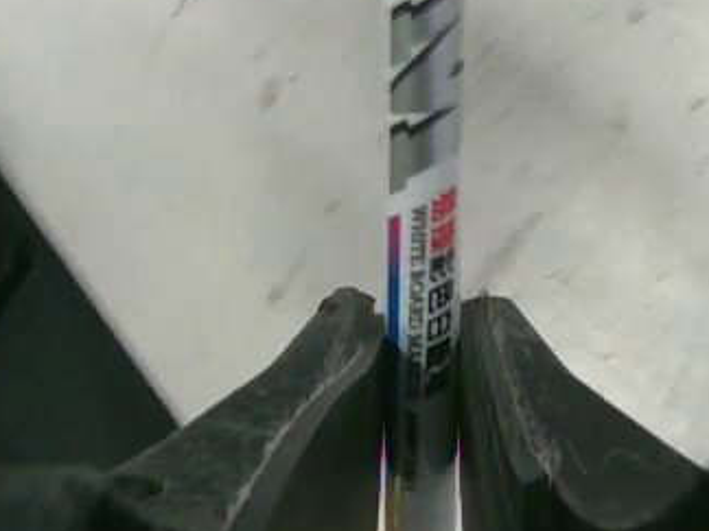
From the lens, the point at (248, 79) is about 34.4 cm away.
The front-to-back separation from the point at (259, 383) back to the point at (283, 55) is 23.3 cm.
Behind the point at (451, 143), at a greater camera distance, sits the point at (29, 280), by 28.3 cm.
The distance between the lens and the point at (351, 252) is 31.0 cm.
